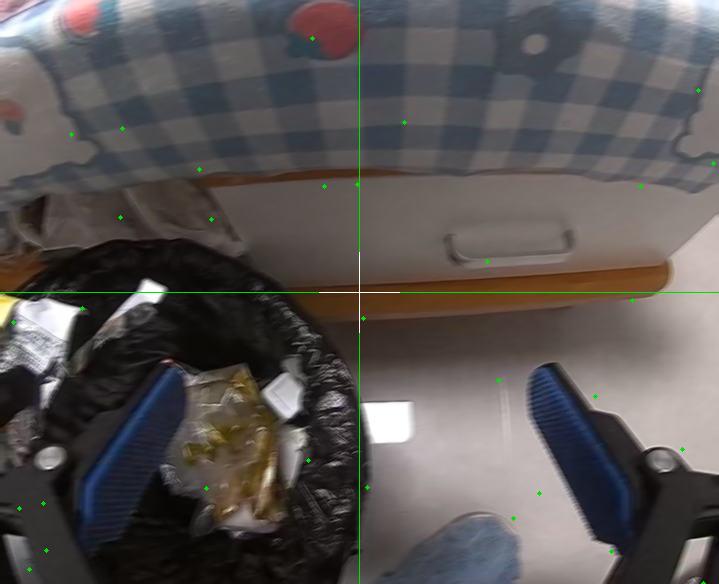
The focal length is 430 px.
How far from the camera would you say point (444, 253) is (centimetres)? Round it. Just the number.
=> 32
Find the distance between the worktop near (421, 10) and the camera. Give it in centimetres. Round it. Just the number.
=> 10
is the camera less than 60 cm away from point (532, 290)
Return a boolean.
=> true
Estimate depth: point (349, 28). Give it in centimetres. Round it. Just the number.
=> 11
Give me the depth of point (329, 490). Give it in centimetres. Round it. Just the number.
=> 22
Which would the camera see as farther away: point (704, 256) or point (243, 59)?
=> point (704, 256)
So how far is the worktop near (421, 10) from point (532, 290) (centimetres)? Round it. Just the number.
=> 30
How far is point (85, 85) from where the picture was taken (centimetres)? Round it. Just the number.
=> 11
